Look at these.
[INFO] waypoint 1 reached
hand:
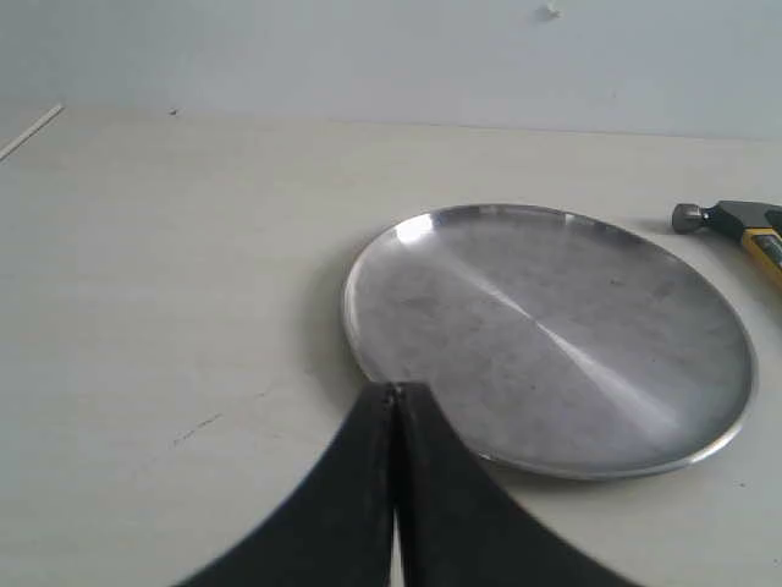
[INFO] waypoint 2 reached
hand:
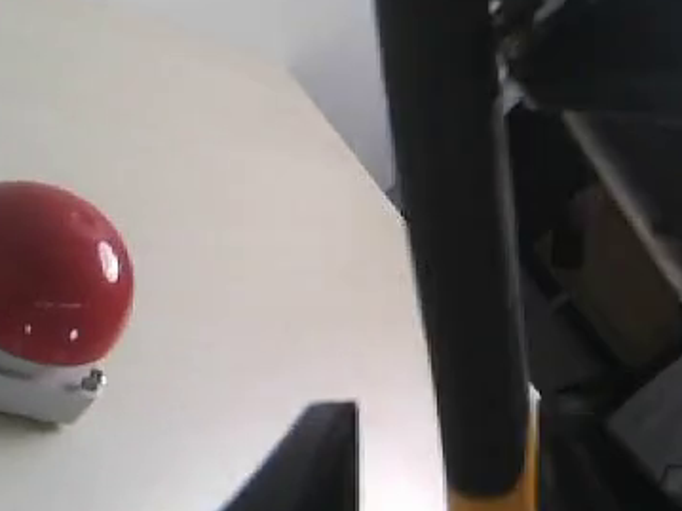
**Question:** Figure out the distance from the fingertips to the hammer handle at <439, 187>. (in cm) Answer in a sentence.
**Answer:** The fingertips are 3.8 centimeters from the hammer handle at <439, 187>.

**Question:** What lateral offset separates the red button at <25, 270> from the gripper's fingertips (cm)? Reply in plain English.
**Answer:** 16.7 centimeters to the left to line up with the red button at <25, 270>.

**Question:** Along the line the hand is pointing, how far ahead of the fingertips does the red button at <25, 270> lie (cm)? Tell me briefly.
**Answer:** Around 24.4 centimeters to go.

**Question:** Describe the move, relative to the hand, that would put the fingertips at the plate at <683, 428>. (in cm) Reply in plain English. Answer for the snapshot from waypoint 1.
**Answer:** Estimate: 16.1 centimeters to the right, 12.9 centimeters down and 18.1 centimeters forward.

